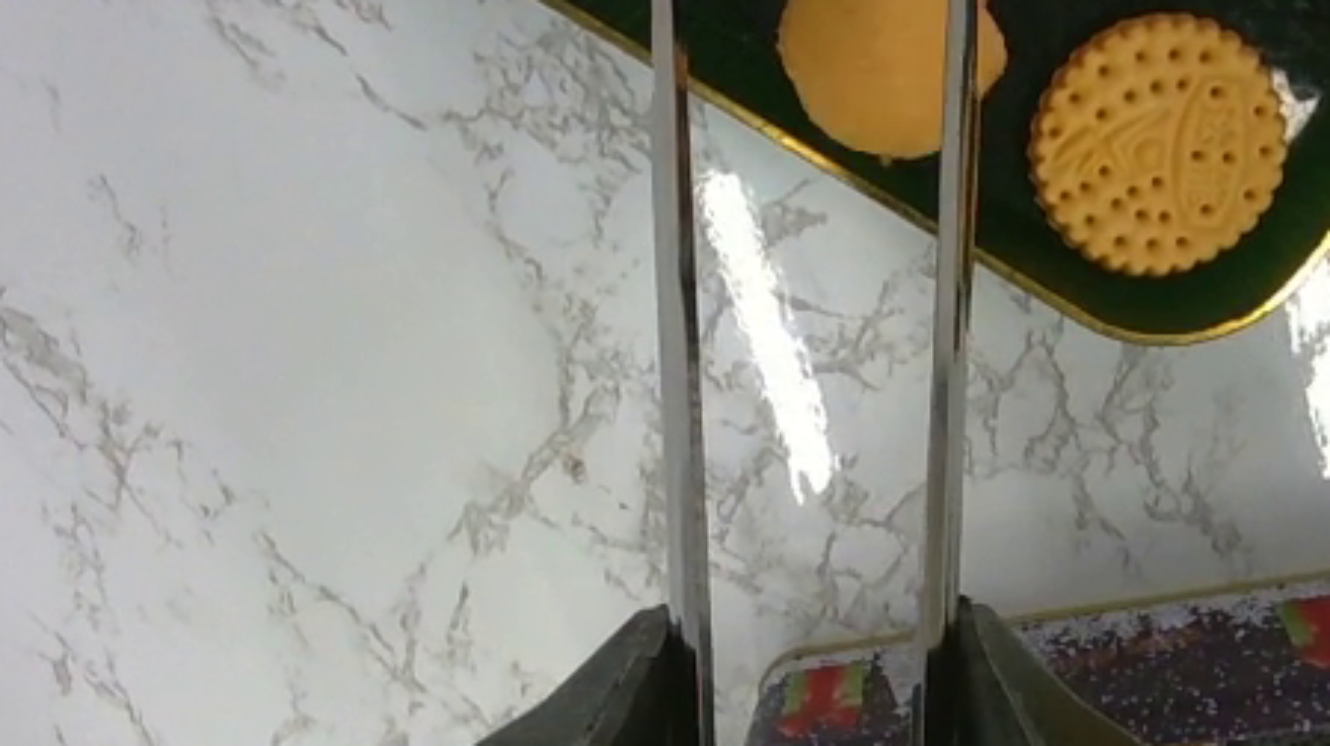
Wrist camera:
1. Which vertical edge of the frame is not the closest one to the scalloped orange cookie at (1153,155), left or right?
Left.
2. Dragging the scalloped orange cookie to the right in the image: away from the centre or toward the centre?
Away from the centre.
